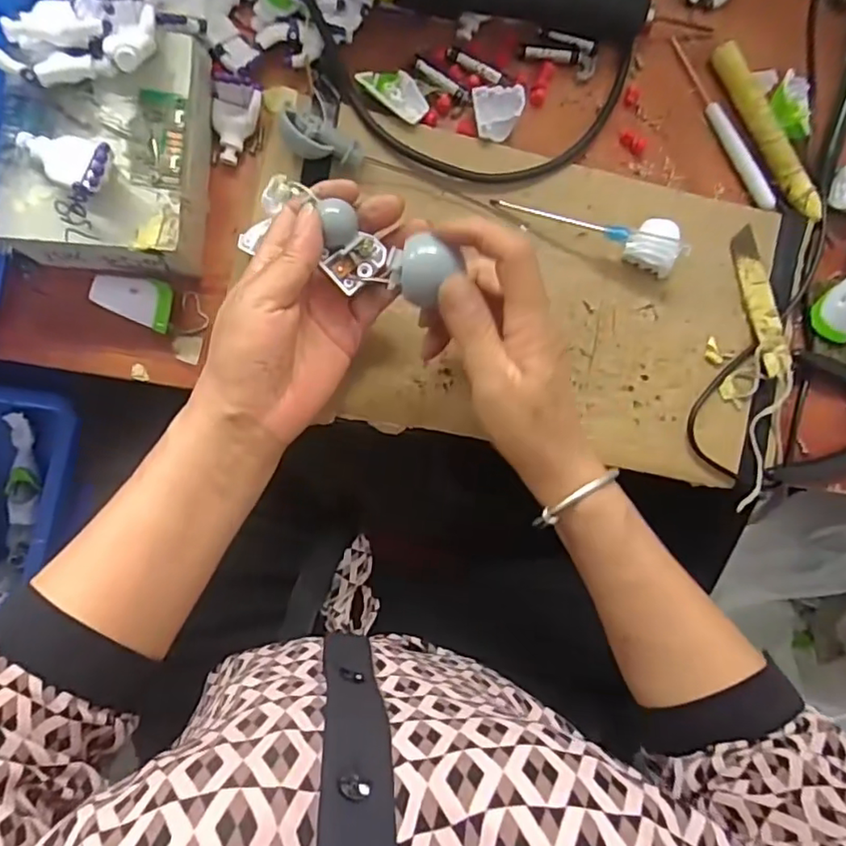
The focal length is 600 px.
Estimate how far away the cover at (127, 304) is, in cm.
35.1
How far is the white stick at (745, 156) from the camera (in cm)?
40.4
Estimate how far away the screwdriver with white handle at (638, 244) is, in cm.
37.8
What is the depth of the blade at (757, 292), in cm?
39.6
